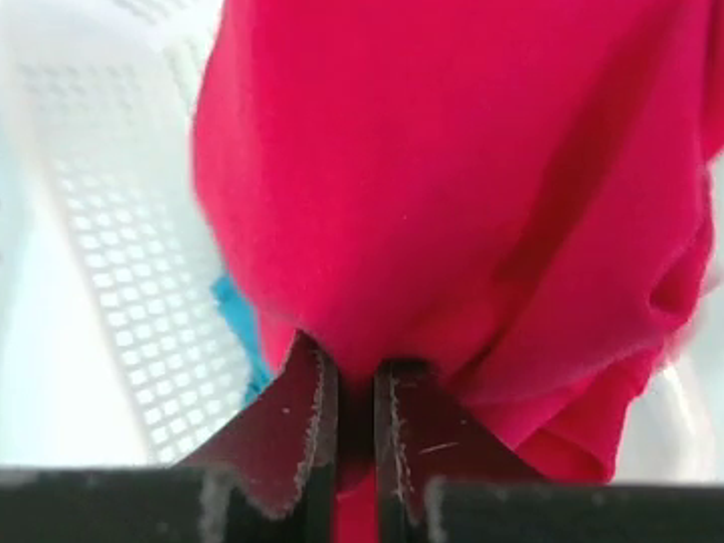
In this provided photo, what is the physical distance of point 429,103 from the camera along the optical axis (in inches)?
4.66

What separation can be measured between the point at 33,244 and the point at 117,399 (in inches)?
7.04

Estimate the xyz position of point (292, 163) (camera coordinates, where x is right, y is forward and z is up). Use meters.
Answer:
(-0.011, 0.121, 0.017)

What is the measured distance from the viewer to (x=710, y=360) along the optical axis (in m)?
0.409

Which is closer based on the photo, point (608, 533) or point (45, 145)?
point (608, 533)

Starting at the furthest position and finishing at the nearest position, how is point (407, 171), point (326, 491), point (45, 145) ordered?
point (45, 145), point (407, 171), point (326, 491)

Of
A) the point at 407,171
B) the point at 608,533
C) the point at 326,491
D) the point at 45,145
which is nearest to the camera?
the point at 608,533

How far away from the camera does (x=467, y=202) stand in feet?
0.396

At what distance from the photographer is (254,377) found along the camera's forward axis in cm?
47.9

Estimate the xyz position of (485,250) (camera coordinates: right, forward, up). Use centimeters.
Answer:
(1.9, 12.4, 0.3)

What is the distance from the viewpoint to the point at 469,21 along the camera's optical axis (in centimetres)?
11.8

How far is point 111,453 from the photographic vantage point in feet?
1.763

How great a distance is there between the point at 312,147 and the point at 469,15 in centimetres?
3.1

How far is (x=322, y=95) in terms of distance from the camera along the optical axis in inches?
4.67

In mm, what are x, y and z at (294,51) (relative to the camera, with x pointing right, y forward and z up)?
(-10, 118, 33)

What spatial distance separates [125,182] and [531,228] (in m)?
0.375

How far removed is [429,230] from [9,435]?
53.0 centimetres

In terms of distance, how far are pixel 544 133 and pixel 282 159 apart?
0.041 meters

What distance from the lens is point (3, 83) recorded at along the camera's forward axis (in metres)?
0.410

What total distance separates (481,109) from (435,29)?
0.014m

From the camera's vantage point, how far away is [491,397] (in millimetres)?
130

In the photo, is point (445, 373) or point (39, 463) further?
point (39, 463)

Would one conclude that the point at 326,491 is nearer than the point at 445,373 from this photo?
Yes
